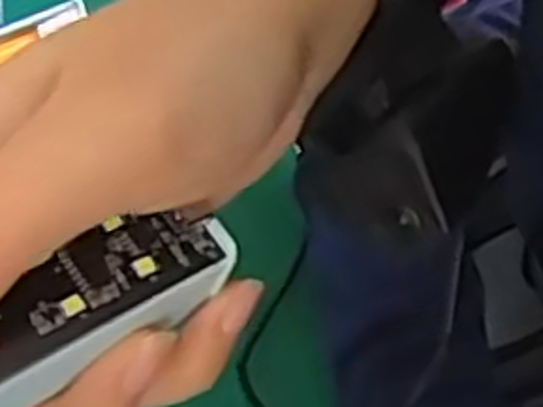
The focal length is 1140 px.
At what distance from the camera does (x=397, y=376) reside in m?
0.378

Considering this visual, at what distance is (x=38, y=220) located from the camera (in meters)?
0.182

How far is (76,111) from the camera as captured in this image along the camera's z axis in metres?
0.186

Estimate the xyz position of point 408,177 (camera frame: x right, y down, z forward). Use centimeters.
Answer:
(2.9, -0.6, 25.4)

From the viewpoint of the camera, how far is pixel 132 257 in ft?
0.682

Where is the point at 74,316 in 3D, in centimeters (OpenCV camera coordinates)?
(-3.4, 2.0, 19.8)

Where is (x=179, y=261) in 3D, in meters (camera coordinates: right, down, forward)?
(-0.017, 0.011, 0.211)

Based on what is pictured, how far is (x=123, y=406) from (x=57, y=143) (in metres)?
0.057

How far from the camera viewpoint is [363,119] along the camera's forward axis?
0.854 feet

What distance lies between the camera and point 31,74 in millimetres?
199

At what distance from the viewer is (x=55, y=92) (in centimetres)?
19.0

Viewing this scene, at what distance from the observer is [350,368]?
0.408 meters

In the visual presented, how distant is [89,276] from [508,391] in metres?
0.171

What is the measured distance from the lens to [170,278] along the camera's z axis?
20.8cm

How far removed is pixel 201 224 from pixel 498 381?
6.02 inches

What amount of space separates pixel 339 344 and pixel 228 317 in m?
0.192

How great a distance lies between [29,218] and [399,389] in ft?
0.717
